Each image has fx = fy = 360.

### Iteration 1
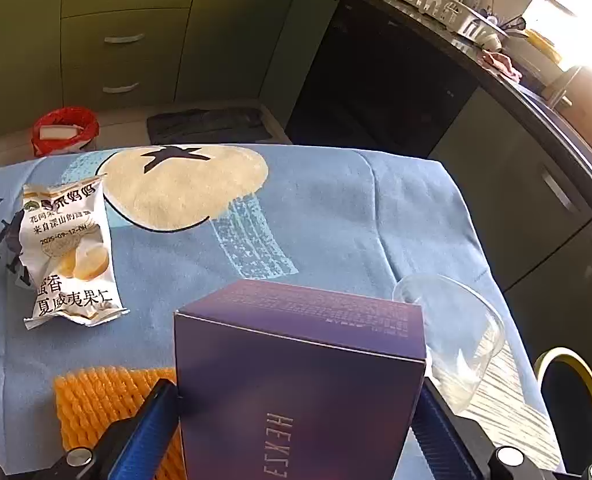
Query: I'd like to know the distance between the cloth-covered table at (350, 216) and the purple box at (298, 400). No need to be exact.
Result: Approximately 20 cm

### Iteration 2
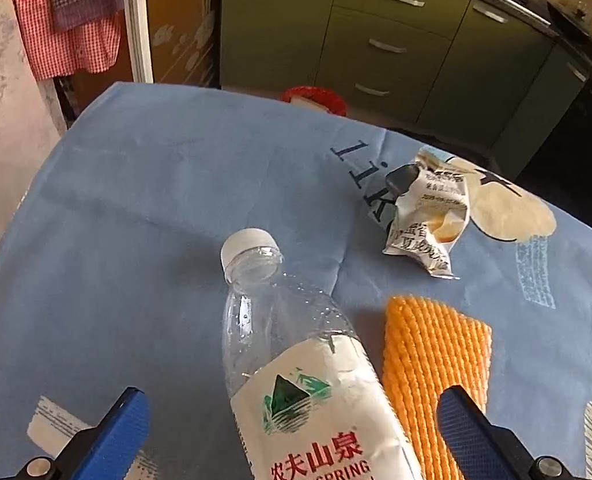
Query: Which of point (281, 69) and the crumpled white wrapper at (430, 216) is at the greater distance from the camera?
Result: Point (281, 69)
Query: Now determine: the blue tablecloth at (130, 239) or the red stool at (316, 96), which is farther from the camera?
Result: The red stool
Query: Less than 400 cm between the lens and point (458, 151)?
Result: Yes

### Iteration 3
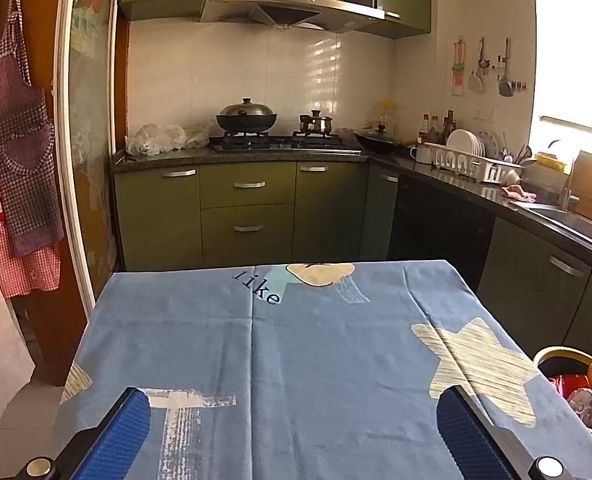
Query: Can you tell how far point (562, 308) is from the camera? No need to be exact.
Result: Approximately 80 cm
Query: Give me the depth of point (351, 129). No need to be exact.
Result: Approximately 218 cm
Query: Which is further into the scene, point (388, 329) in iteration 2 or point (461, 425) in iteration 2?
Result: Point (388, 329) in iteration 2
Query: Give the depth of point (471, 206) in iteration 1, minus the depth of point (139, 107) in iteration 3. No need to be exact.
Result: -102 cm
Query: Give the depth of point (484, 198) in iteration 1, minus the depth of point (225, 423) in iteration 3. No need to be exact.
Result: 47 cm
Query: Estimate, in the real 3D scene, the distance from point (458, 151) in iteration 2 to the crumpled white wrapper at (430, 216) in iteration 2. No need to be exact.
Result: Approximately 152 cm
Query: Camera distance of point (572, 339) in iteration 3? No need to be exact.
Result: Approximately 75 cm
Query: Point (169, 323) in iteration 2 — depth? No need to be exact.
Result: Approximately 18 cm
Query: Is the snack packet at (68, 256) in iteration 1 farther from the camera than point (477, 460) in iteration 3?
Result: Yes
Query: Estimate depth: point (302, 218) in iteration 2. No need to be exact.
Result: Approximately 23 cm
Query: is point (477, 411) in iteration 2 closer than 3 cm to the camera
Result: No
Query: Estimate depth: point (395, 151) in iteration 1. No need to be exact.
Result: Approximately 99 cm
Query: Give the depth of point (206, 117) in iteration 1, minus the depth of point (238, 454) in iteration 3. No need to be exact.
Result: 122 cm
